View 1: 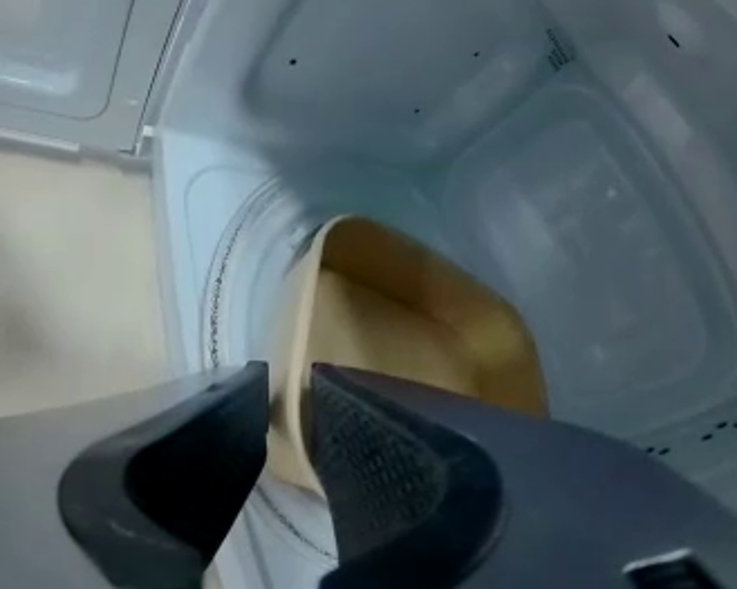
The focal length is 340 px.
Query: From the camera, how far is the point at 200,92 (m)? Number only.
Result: 0.137
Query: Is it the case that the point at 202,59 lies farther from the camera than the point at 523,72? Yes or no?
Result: No.
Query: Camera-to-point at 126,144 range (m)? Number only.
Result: 0.153
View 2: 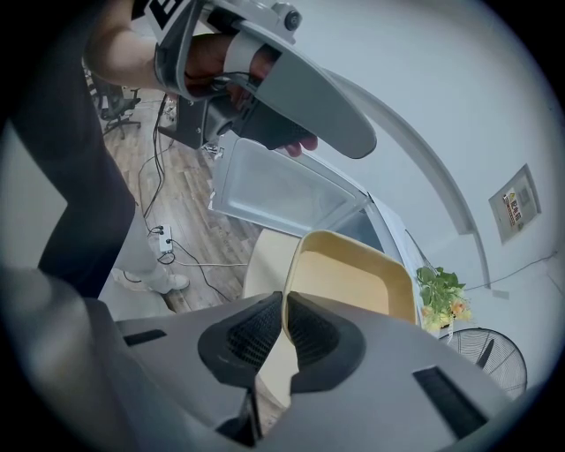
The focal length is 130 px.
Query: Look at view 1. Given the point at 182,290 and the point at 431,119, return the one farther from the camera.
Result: point at 431,119
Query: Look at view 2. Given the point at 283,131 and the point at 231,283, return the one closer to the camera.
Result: point at 283,131
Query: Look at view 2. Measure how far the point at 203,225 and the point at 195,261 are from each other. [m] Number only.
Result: 0.325
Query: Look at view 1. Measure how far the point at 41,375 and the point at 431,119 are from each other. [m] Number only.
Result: 0.313
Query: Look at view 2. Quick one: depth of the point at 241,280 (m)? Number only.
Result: 0.986
